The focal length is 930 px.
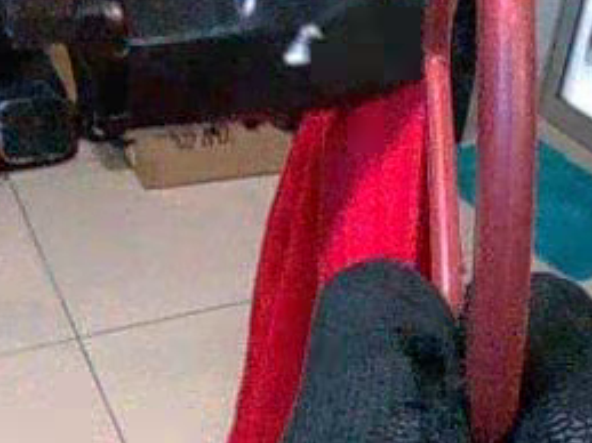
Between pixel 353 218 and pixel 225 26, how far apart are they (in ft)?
0.140

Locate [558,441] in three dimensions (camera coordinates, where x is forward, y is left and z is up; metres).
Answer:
(0.066, -0.019, -0.016)

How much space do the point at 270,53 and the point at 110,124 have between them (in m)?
0.028

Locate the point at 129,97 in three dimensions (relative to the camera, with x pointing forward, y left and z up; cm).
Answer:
(14.4, 2.5, 1.9)

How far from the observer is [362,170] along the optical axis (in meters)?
0.169

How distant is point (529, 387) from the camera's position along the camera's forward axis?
7.3cm

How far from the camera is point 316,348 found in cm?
7.8

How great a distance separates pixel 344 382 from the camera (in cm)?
7.0

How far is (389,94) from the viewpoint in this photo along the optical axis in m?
0.166

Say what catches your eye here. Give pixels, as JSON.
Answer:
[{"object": "red hanger stem", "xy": [504, 135]}]

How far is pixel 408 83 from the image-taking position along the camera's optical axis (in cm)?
16.4

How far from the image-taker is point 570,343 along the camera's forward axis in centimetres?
7.6

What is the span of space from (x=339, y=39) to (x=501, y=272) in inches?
3.79

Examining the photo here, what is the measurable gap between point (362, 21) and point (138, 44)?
0.039 m

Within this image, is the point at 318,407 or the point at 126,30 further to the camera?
the point at 126,30

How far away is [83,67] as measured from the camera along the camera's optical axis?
0.470ft
